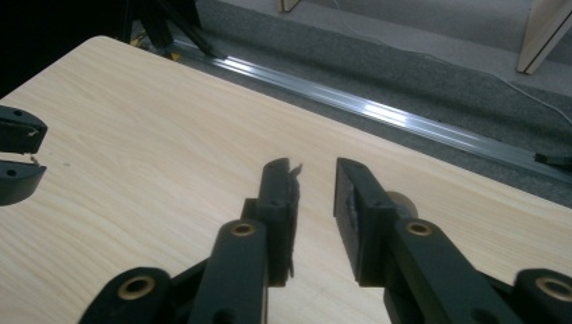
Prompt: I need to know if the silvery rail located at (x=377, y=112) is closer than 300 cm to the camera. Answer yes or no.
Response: Yes.

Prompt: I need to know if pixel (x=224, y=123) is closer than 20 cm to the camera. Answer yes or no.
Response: No.

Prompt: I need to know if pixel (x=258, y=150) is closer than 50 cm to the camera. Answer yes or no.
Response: Yes.

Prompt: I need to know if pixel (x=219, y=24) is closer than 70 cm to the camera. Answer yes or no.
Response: No.

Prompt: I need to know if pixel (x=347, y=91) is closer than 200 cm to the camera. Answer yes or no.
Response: Yes.

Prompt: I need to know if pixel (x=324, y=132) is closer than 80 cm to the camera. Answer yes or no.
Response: Yes.

